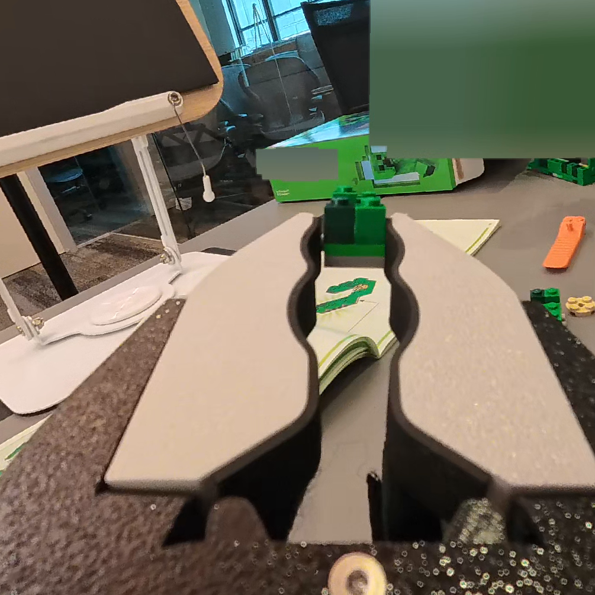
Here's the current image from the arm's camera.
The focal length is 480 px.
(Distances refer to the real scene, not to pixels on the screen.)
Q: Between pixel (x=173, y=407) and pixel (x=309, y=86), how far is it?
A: Looks like 4.154 metres.
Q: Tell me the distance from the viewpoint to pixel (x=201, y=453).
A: Roughly 0.071 metres.
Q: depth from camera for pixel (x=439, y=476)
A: It's roughly 0.070 metres from the lens.
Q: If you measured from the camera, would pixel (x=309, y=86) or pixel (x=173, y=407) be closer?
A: Going with pixel (x=173, y=407).
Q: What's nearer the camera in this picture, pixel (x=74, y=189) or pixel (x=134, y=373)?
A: Pixel (x=134, y=373) sits closer.
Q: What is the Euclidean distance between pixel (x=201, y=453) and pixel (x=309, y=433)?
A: Estimated: 0.015 metres.
